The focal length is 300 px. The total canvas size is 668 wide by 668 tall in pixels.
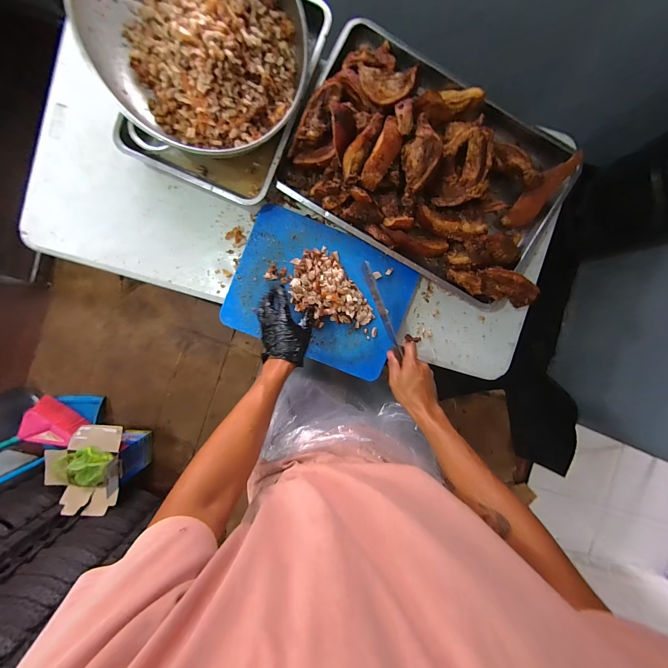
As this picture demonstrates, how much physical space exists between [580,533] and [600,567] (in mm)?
153

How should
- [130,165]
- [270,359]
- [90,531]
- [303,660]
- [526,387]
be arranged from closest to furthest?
[303,660] → [270,359] → [130,165] → [90,531] → [526,387]

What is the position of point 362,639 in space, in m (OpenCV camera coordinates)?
(0.019, 0.198, 0.192)

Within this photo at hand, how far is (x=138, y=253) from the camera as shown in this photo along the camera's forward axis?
68.9 cm

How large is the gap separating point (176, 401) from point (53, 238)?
918mm

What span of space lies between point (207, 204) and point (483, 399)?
136.7cm

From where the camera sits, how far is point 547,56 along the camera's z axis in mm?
1019

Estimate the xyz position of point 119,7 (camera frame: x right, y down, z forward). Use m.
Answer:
(-0.406, -0.619, 0.561)

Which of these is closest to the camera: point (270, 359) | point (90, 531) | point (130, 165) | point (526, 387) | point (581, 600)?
point (581, 600)

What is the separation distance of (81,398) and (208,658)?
1.65 m

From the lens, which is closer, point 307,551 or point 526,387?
point 307,551

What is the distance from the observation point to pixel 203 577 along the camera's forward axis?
0.23 m

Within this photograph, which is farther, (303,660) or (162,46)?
(162,46)

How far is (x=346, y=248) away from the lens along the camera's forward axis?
67.8cm

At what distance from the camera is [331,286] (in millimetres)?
663

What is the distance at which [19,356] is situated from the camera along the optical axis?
1.45 metres

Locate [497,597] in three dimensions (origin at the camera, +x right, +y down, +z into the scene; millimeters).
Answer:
(131, 211, 238)

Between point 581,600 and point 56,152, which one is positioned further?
point 56,152

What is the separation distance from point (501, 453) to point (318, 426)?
49.31 inches

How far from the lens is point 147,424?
1.39 metres

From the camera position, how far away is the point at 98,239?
0.69 meters

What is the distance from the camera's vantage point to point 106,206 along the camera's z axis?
2.238 feet

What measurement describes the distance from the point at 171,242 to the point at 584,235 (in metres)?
1.47
